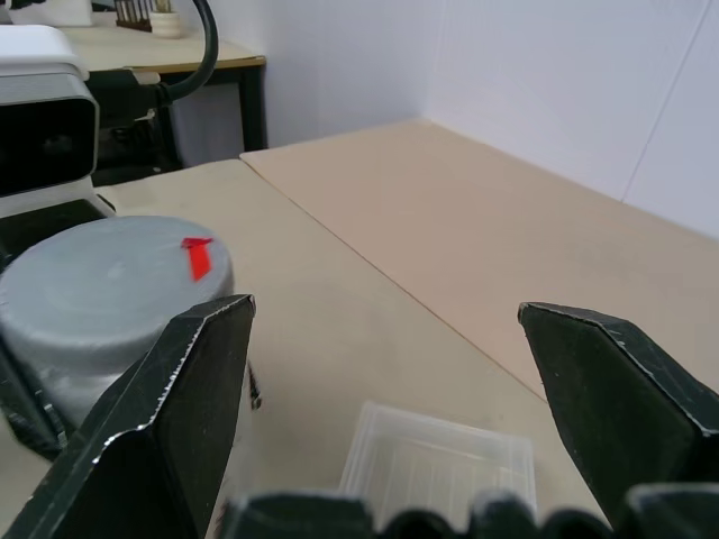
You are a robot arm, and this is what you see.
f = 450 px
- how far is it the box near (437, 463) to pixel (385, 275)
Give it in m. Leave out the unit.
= 0.213
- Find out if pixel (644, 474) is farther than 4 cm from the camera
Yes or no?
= Yes
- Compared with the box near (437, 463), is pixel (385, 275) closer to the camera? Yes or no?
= No
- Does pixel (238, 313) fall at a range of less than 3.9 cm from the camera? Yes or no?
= No
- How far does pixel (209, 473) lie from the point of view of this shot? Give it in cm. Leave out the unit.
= 7.1
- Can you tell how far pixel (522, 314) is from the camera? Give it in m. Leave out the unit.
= 0.103
